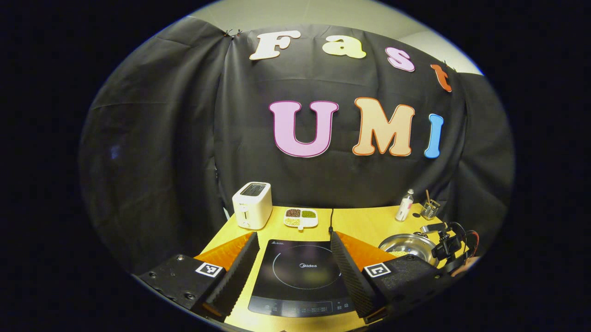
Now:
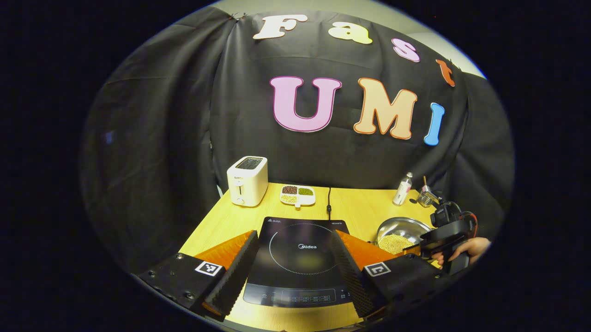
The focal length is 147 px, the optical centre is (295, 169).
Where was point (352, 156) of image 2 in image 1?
[353, 177]
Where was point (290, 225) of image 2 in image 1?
[293, 246]
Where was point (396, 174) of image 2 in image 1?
[398, 190]
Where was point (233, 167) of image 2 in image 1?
[238, 193]
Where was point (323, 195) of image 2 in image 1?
[326, 217]
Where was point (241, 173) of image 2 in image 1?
[245, 200]
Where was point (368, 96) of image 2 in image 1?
[365, 116]
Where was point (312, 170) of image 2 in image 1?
[314, 193]
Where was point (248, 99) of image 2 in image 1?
[249, 126]
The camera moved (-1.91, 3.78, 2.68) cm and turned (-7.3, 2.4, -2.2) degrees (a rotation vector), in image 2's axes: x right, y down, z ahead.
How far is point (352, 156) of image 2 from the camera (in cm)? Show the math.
Match in image 1: (353, 177)
Lens distortion: small
Corrected for the turn = (353, 177) rotated by (7.3, -2.4, 2.2) degrees = (346, 160)
Disparity in x = 346 - 352 = -6 px, too small to triangulate
Depth ≈ 65.4 cm
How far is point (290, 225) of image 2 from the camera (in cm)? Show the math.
Match in image 1: (293, 246)
Lens distortion: too large to triangulate
Depth ≈ 40.9 cm
